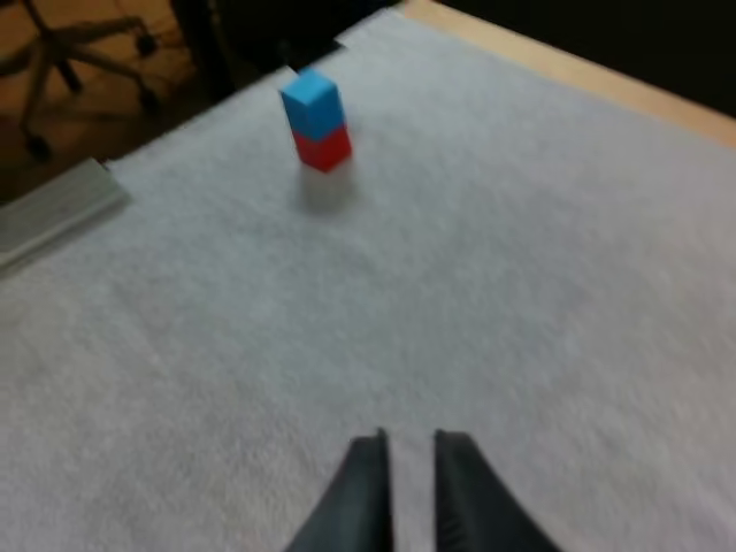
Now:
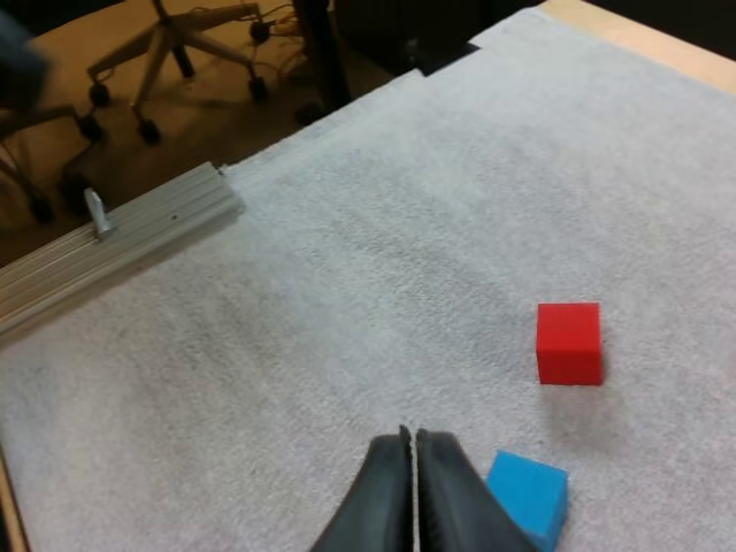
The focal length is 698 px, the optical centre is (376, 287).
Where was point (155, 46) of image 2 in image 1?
[37, 61]
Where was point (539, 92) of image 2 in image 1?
[401, 87]
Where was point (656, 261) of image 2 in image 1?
[499, 227]
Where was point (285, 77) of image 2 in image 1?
[176, 88]
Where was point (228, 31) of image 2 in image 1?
[115, 45]
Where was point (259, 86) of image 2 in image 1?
[150, 100]
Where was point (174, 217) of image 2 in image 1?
[62, 212]
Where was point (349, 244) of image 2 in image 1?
[232, 228]
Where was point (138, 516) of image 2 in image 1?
[40, 483]
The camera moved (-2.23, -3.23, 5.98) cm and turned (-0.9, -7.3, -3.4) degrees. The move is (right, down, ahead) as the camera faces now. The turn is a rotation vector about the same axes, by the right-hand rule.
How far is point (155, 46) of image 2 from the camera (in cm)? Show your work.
In image 1: (37, 61)
Lens distortion: small
Corrected for the turn = (37, 61) rotated by (0.9, 7.3, 3.4) degrees = (153, 44)
Parallax in x = 153 - 155 = -2 px, too small to triangulate
Depth by eye ≈ 214.1 cm
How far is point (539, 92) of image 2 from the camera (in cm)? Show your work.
In image 1: (401, 87)
Lens distortion: small
Corrected for the turn = (401, 87) rotated by (0.9, 7.3, 3.4) degrees = (504, 77)
Parallax in x = 504 - 539 = -35 px
Pixels from centre = 504 - 376 = 128 px
Depth = (focal length · move right - pixels from centre · move ahead) / parallax = (698 · (-2.23) - 128 · 5.98) / (-35) = (-1556.54 - 765.44) / (-35) = -2321.98 / (-35) = 66.3 cm
